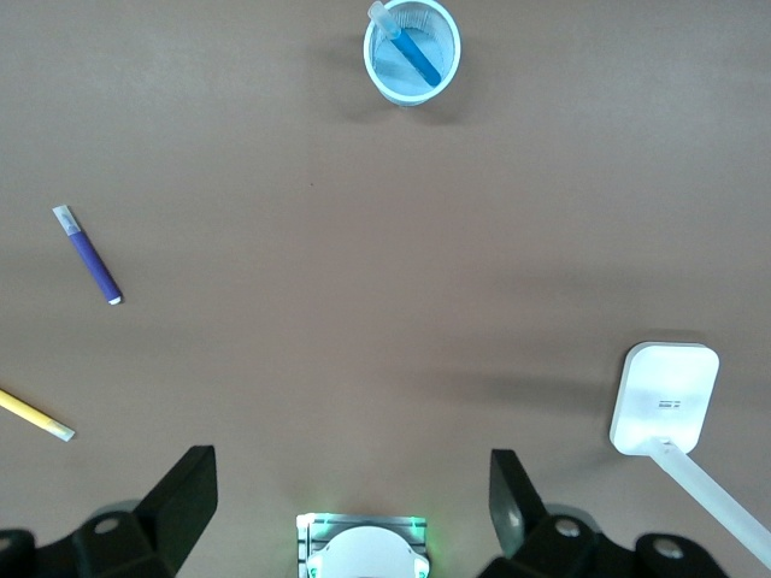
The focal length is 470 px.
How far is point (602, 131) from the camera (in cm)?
54.2
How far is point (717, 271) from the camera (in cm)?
59.0
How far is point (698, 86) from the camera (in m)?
0.527
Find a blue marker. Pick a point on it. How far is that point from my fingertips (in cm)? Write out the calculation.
Where the fingertips would meet: pixel (357, 460), depth ≈ 16.4 cm
Blue marker: pixel (87, 252), depth ≈ 57.0 cm
Forward = object depth - fingertip depth = 57.0 - 16.4 = 40.6 cm
Right of the fingertips ≈ -36.0 cm
Down from the fingertips ≈ -10.7 cm
Total distance = sqrt(forward^2 + right^2 + down^2) = sqrt(40.6^2 + (-36.0)^2 + (-10.7)^2) = 55.3 cm
